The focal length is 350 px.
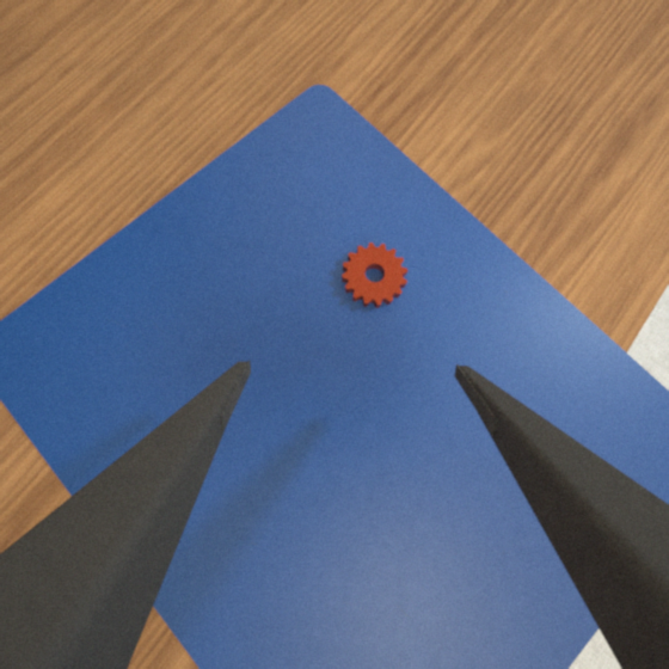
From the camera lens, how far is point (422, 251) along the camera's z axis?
9.01 inches

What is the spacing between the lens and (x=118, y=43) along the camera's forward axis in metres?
0.263

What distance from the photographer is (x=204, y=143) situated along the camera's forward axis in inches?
9.67

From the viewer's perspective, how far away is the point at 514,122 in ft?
0.832

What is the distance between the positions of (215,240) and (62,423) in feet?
0.466

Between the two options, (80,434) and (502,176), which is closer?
(80,434)

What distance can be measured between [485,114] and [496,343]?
17.3 centimetres

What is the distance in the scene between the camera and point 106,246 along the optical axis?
22.6 cm

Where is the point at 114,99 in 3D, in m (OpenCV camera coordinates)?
(-0.161, -0.171, 0.252)

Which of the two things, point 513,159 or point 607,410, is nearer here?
point 607,410

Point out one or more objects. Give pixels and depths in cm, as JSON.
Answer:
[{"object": "gear", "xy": [380, 263], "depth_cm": 21.8}]

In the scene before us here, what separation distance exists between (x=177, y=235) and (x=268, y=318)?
0.274ft

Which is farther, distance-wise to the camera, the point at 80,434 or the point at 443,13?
the point at 443,13

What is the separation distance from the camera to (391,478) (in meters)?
0.199

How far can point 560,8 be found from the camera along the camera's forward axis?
27.7 centimetres

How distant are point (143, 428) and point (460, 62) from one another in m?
0.341

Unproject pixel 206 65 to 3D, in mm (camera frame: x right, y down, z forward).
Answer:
(-97, -203, 260)

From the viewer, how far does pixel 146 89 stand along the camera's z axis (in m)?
0.255
